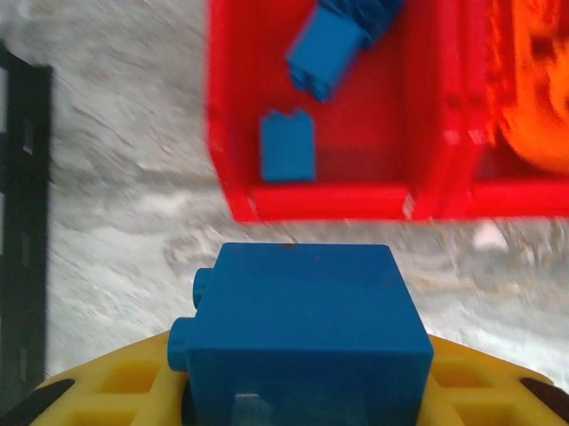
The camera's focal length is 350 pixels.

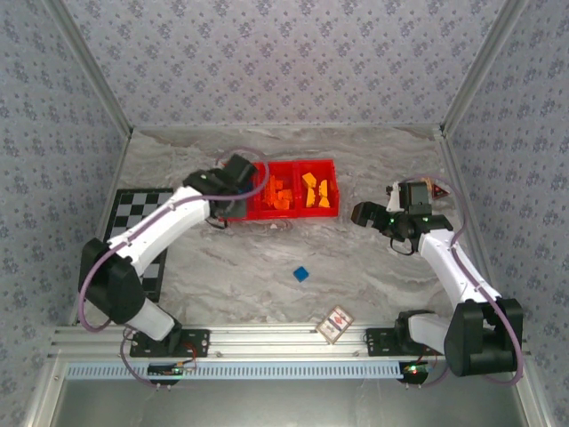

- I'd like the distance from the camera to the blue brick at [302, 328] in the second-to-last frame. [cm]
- approximately 5.8cm
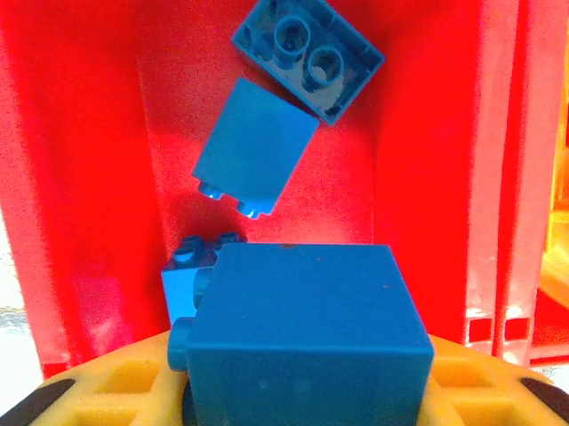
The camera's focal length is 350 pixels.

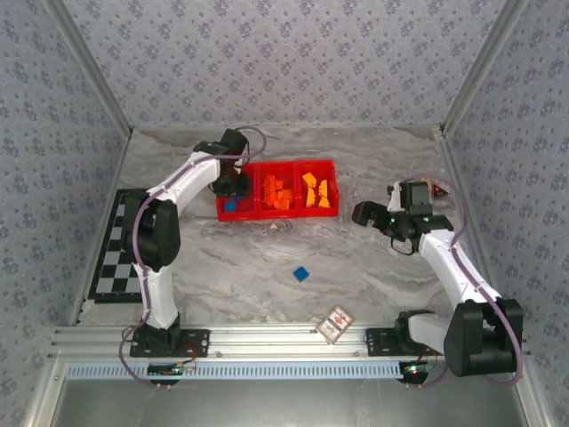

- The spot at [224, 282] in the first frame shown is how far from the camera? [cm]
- approximately 6.8cm
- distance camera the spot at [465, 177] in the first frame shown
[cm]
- approximately 17.3cm
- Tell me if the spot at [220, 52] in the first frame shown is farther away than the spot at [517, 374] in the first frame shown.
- yes
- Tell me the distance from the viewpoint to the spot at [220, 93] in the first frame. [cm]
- approximately 17.1cm
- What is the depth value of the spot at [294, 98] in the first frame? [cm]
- approximately 24.1cm
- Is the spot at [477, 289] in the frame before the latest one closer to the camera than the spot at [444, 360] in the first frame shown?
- no
